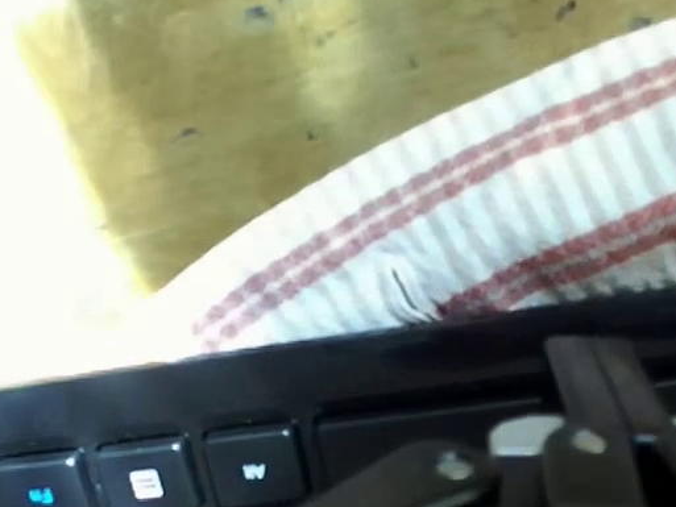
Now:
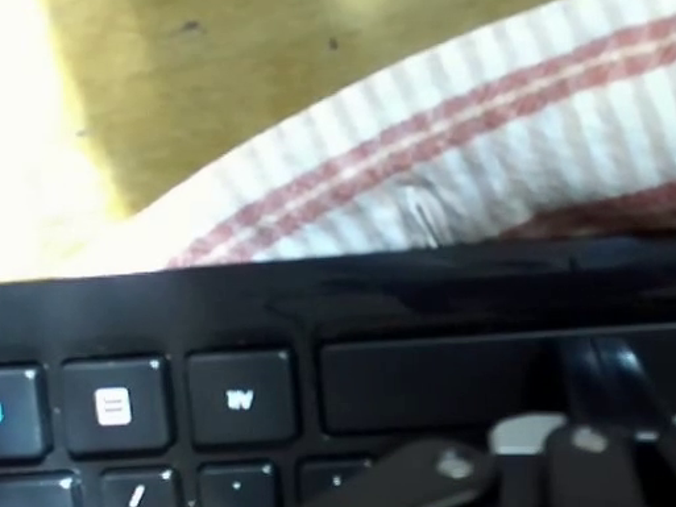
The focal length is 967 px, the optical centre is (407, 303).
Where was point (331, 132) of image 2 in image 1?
[319, 210]
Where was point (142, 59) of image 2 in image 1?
[149, 163]
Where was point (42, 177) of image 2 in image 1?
[75, 267]
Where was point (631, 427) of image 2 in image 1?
on the gripper
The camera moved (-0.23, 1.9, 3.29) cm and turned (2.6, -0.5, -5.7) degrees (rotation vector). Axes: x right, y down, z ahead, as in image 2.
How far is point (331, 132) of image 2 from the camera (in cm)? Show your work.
In image 1: (319, 210)
Lens distortion: small
Without the rotation = (319, 210) rotated by (-2.6, 0.5, 5.7) degrees = (335, 246)
Disparity in y = 246 - 132 = 114 px
Pixels from centre = 246 - 303 = -57 px
Depth = (focal length * move down - pixels from centre * move ahead) / disparity = (967 * 1.9 - (-57) * 3.29) / 114 = (1837.3 - (-187.53)) / 114 = 2024.83 / 114 = 17.8 cm
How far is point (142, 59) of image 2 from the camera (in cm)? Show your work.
In image 1: (149, 163)
Lens distortion: small
Without the rotation = (149, 163) rotated by (-2.6, 0.5, 5.7) degrees = (172, 183)
Disparity in y = 183 - 59 = 124 px
Pixels from centre = 183 - 303 = -120 px
Depth = (focal length * move down - pixels from centre * move ahead) / disparity = (967 * 1.9 - (-120) * 3.29) / 124 = (1837.3 - (-394.8)) / 124 = 2232.1 / 124 = 18.0 cm
